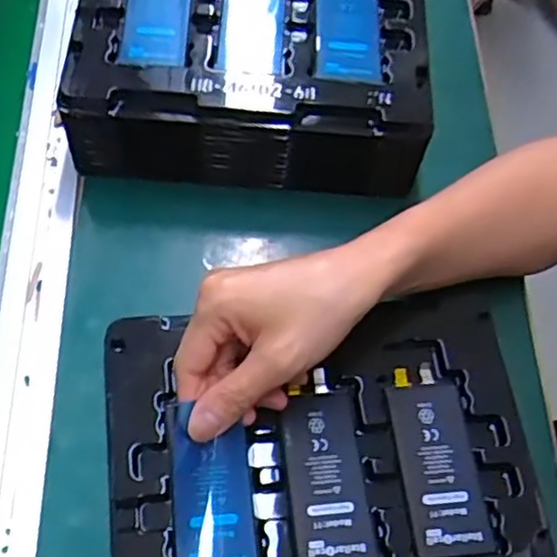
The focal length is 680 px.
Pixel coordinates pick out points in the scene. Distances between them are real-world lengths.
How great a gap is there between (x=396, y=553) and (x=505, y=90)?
1355mm

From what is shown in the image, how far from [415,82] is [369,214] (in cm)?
9.0

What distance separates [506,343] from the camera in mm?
424

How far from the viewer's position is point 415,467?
37.0cm

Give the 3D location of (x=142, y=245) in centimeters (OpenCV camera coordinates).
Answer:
(-9.1, -2.1, 45.8)

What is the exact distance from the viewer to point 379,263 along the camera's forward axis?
13.97 inches

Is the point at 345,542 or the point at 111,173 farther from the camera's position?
the point at 111,173

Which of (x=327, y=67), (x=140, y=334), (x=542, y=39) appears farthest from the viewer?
(x=542, y=39)

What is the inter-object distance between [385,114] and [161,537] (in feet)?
0.93

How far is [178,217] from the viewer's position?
0.47m

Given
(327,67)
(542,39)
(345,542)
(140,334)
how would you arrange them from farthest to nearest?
(542,39) > (327,67) > (140,334) > (345,542)

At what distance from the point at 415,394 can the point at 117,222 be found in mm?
230

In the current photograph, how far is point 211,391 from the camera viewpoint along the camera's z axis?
1.125 ft

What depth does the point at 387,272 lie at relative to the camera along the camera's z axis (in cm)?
35.4

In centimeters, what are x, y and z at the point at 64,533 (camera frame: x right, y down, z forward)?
(-11.8, 14.0, 35.7)

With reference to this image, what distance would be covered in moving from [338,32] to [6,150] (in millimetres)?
243

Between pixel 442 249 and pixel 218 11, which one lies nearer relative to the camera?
pixel 442 249

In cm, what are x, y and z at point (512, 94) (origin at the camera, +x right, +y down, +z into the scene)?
(48.8, -38.0, 152.3)

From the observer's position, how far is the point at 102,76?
43.6 centimetres

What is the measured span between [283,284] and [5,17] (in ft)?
1.20

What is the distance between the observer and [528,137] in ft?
5.10

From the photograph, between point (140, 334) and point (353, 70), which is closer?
point (140, 334)

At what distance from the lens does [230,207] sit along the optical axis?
1.565 feet
